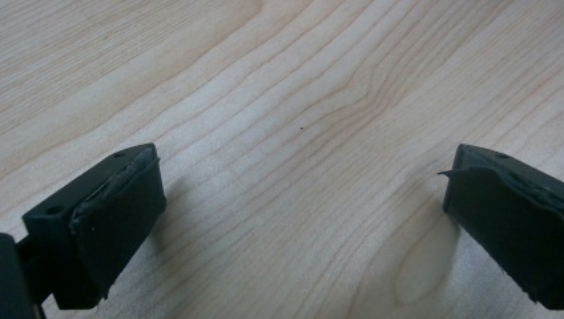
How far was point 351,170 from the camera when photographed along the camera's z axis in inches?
3.94

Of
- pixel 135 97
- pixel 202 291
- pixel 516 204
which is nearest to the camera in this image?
pixel 516 204

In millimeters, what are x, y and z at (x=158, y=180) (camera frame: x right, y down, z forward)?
(-35, 6, 82)

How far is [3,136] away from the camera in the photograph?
0.344 ft

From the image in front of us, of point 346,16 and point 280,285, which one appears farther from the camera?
point 346,16

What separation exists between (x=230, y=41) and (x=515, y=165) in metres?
0.108

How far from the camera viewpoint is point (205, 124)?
0.351 ft

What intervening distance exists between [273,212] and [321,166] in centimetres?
2.3

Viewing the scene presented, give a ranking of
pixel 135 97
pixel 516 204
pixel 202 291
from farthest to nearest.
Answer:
pixel 135 97
pixel 202 291
pixel 516 204

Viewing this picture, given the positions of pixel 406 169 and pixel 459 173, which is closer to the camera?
pixel 459 173

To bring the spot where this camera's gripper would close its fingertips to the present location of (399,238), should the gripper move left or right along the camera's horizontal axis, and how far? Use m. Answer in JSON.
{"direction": "right", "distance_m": 0.027}

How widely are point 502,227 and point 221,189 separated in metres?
0.079

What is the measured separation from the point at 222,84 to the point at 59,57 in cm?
7.0

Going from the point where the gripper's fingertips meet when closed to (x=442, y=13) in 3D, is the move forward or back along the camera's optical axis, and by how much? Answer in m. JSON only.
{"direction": "forward", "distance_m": 0.018}

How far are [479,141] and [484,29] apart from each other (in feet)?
0.188

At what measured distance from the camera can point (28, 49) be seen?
4.73 inches

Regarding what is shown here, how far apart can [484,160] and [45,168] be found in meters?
0.137

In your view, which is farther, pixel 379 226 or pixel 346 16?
pixel 346 16

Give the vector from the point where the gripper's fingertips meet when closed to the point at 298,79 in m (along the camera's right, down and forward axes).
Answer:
(-0.003, -0.034, 0.003)

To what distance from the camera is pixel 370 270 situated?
0.088 metres

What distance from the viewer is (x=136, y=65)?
0.117m

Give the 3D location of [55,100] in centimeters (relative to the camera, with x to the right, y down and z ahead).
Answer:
(-8.8, -2.3, 11.1)

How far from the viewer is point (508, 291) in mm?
86

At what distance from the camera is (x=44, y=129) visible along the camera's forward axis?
0.348 ft

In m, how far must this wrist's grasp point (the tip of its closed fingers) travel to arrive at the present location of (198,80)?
0.055

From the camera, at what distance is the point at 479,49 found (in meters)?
0.121

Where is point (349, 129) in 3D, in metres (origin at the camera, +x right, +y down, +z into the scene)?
(0.025, -0.011, 0.106)
